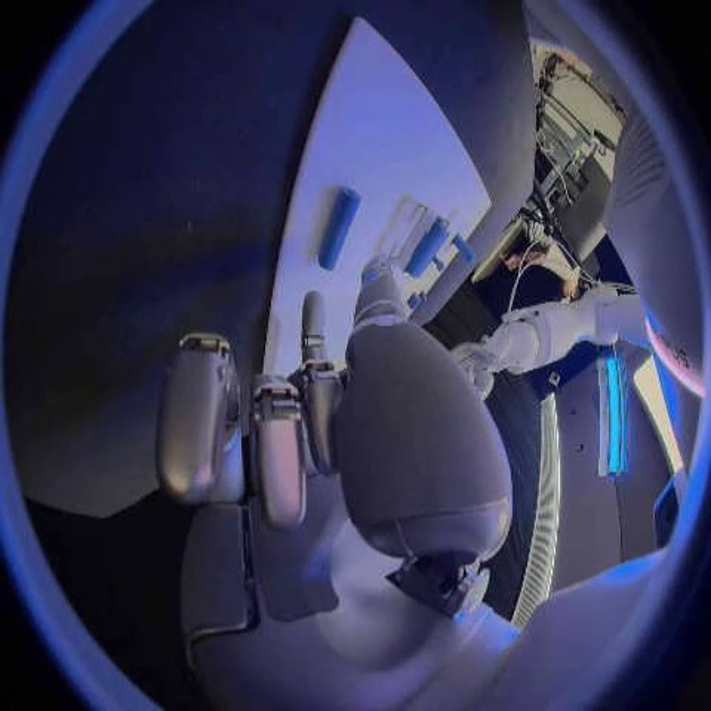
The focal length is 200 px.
the blue block @ (431, 245) further from lens than the white task board @ (372, 134)
Return a boolean. -> true
Does the slim blue bar @ (338, 225) fall at a range of less than 200 millimeters from the camera? Return a boolean. -> true
Straight-line distance, the slim blue bar @ (338, 225) to the white task board @ (372, 134)? Answer in a sentence. -> As the crow flies, the slim blue bar @ (338, 225) to the white task board @ (372, 134) is 55 millimeters.
What is the Euclidean distance between the point at (289, 282) and the blue block @ (431, 245)? Answer in a sentence. -> The distance from the point at (289, 282) to the blue block @ (431, 245) is 151 millimeters.
